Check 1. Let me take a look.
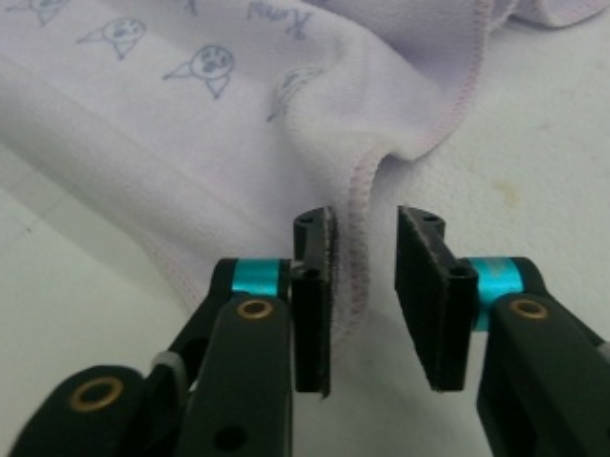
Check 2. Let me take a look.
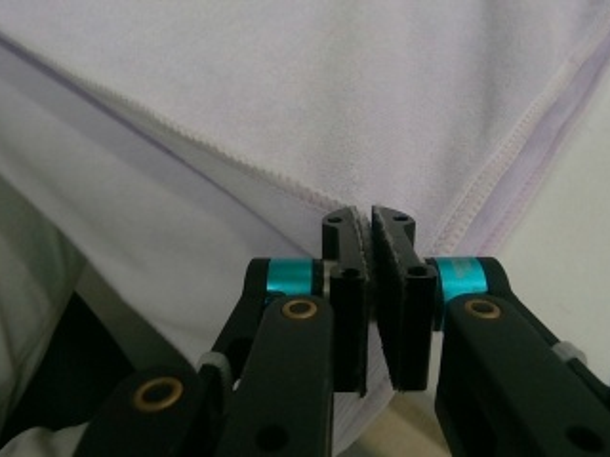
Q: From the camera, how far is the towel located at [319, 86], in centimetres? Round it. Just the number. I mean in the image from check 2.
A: 17
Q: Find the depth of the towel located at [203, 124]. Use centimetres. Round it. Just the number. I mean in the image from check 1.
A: 15
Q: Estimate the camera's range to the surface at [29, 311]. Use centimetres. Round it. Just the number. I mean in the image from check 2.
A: 28
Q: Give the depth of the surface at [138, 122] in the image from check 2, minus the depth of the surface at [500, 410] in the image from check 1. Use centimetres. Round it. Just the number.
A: 10
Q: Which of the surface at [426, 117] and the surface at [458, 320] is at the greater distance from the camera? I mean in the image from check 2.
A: surface at [426, 117]
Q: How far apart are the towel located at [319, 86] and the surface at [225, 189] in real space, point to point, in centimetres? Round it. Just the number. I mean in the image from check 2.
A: 6
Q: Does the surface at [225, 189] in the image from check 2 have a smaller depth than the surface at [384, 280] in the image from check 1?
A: No
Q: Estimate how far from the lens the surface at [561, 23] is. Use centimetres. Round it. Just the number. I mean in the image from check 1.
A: 17
